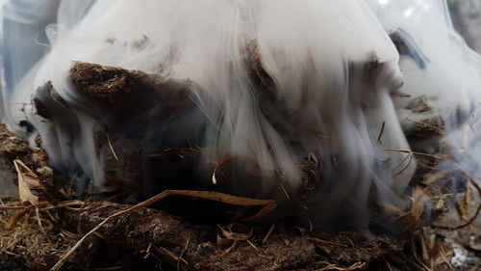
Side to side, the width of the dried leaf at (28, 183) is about 1.8 cm.
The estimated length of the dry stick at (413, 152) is 5.1 cm.
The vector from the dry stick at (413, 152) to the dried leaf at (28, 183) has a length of 33.2 cm.
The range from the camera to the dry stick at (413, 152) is 46.8 cm.
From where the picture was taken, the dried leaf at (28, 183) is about 43.7 cm away.
